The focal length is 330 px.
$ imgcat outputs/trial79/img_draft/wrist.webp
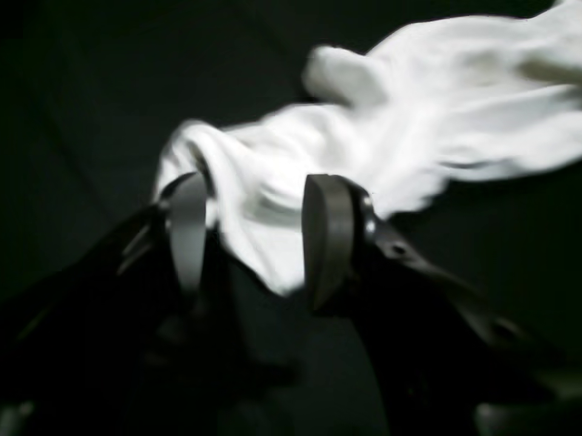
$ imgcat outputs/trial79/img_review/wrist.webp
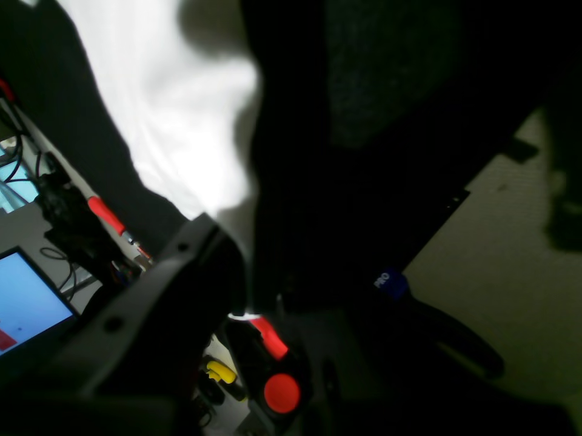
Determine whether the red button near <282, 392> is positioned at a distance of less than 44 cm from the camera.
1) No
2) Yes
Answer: 2
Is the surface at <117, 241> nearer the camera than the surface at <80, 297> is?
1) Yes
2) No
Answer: 1
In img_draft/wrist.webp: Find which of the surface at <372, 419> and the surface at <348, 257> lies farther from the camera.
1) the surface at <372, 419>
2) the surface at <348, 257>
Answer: 1
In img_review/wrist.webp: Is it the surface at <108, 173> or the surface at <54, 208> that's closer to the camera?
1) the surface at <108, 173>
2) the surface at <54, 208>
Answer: 1
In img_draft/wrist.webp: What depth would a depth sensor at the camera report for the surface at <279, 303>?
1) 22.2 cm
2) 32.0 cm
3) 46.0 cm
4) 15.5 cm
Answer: 1
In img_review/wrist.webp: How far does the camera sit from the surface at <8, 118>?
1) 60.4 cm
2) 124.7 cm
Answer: 1
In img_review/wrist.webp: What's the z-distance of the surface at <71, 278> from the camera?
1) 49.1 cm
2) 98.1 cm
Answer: 2
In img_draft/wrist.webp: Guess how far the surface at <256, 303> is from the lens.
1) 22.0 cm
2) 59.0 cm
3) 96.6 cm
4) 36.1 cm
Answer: 1
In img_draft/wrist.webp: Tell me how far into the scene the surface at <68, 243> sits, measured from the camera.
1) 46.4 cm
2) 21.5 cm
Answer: 2
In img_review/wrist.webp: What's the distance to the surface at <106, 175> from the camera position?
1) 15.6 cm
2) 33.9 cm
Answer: 2
